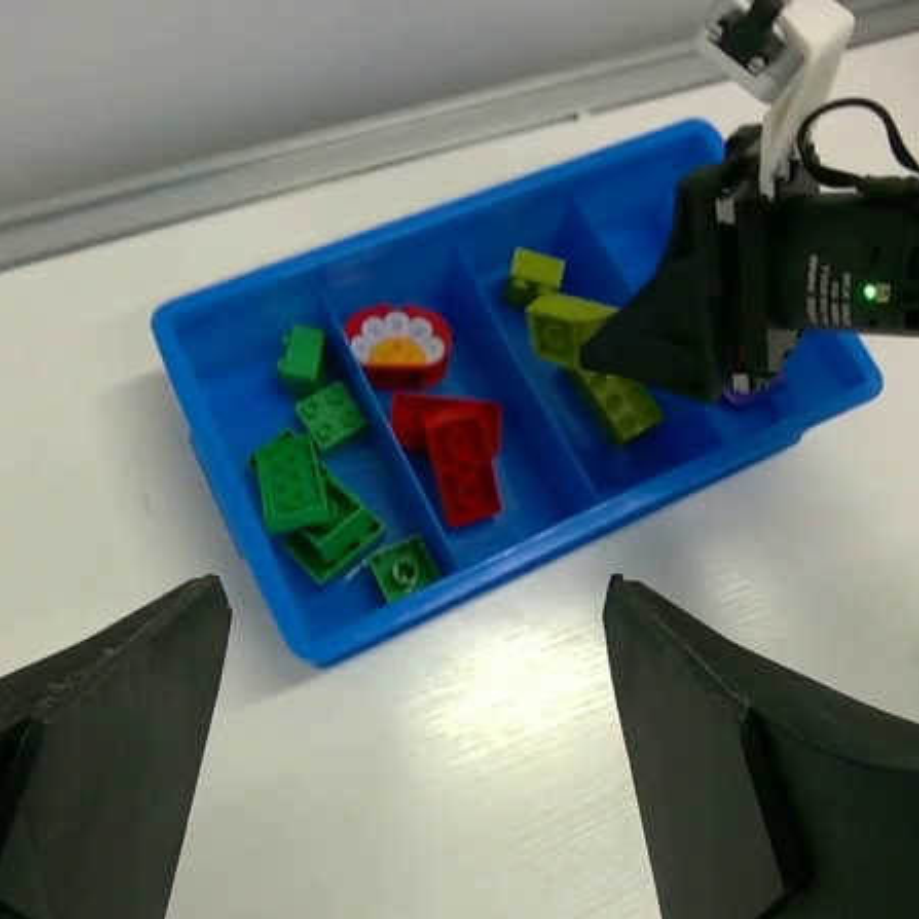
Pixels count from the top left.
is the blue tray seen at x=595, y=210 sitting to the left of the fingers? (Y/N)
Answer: N
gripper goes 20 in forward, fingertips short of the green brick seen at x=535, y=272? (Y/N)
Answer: N
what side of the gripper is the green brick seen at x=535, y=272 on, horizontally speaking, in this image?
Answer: right
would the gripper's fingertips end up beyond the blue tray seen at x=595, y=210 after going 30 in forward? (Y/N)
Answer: Y
